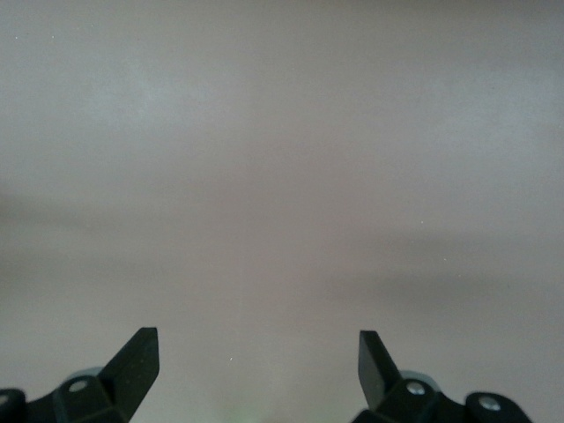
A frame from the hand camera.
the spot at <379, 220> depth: 58 cm
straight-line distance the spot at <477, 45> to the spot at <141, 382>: 63 cm
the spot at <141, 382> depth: 13 cm
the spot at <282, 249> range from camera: 60 cm
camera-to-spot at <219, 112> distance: 56 cm
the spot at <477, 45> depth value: 53 cm
